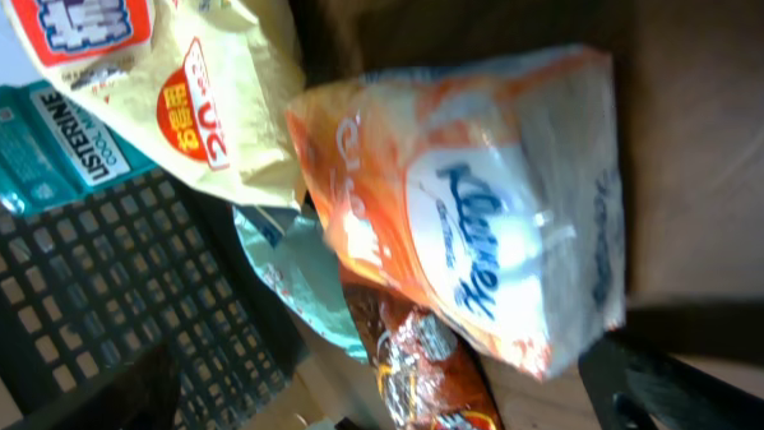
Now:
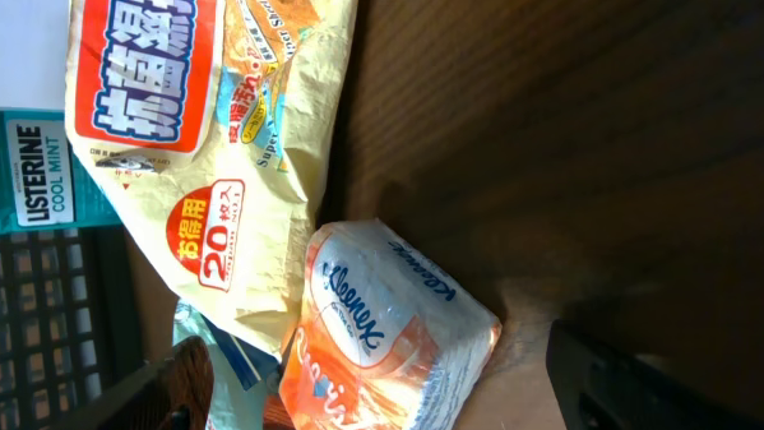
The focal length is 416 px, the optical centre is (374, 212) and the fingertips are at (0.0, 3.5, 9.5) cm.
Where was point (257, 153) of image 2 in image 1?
[196, 0]
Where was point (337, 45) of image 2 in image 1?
out of view
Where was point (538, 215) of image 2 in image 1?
out of view
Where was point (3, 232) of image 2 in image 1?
[83, 195]
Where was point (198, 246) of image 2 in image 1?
[195, 133]
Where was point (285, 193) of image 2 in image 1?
[233, 24]
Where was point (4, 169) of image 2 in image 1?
[48, 138]
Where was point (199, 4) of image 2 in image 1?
out of view
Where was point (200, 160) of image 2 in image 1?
[161, 43]
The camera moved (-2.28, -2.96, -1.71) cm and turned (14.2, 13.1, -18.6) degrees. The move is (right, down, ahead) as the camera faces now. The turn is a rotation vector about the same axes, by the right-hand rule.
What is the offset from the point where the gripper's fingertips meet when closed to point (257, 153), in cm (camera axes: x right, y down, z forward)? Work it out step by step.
In image 1: (196, 0)
Lens distortion: small
Without the rotation = (196, 0) rotated by (-14.2, -13.1, 18.6) degrees = (164, 42)
Shift in y = 42 − 153 = -111 px
Pixels from centre = 42 − 212 = -170 px
Depth = (focal length × move down − pixels from centre × move ahead) / shift = (416 × (-2.96) − (-170) × (-1.71)) / (-111) = (-1231.36 − 290.7) / (-111) = -1522.06 / (-111) = 13.7 cm
Right of the camera = (x − centre x) × depth / focal length = (257 − 374) × 13.7 / 416 = -3.9 cm
Down from the camera = (y − centre y) × depth / focal length = (153 − 212) × 13.7 / 416 = -1.9 cm
Offset = (right, down, depth) − fingertips = (-3.9, -1.9, 13.7) − (0.0, 3.5, 9.5) = (-3.9, -5.4, 4.2) cm
Between the fingers? no
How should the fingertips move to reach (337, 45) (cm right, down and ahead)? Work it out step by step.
In image 1: out of view, so can't triangulate
Depth ≈ 13.1 cm
Right of the camera = (x − centre x) × depth / focal length = (337 − 374) × 13.1 / 416 = -1.2 cm
Down from the camera = (y − centre y) × depth / focal length = (45 − 212) × 13.1 / 416 = -5.3 cm
Offset = (right, down, depth) − fingertips = (-1.2, -5.3, 13.1) − (0.0, 3.5, 9.5) = (-1.2, -8.8, 3.6) cm
Between the fingers? no
